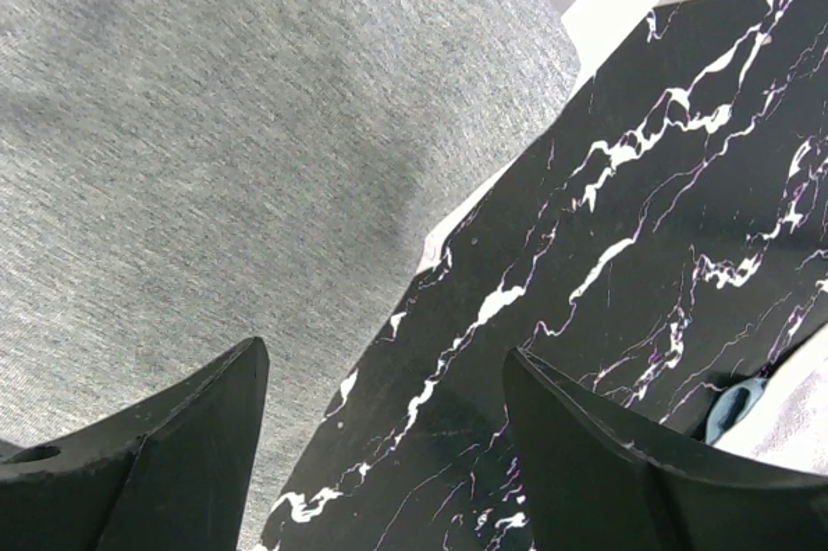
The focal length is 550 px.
**Question:** How far am I from the heather grey cotton t-shirt near <205, 150>, measured at the fingertips? (in millimetres)
**Answer:** 77 mm

